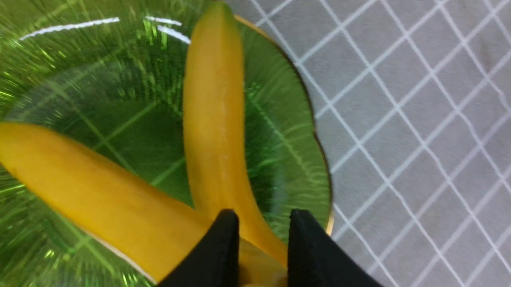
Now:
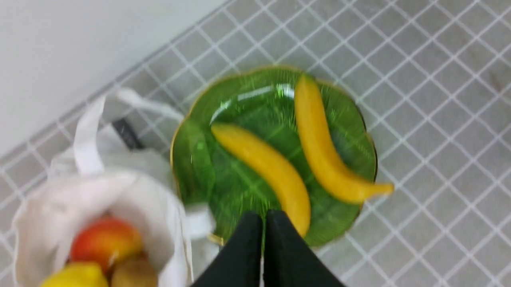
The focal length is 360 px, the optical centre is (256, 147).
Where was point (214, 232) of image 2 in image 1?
out of view
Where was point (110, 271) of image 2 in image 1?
out of view
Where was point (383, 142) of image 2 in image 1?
[332, 145]
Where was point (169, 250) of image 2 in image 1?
out of view
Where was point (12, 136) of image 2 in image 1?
out of view
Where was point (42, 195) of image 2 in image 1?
out of view
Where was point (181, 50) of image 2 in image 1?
out of view
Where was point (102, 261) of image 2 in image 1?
out of view
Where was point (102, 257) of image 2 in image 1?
out of view
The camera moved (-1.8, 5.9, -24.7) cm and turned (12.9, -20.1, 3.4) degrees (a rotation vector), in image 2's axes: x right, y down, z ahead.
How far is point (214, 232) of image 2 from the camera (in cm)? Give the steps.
Same point in image 1: out of view, so can't triangulate
Estimated depth ~ 41.5 cm
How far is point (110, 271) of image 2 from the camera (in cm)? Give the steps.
Same point in image 1: out of view, so can't triangulate
Estimated depth ~ 35.9 cm
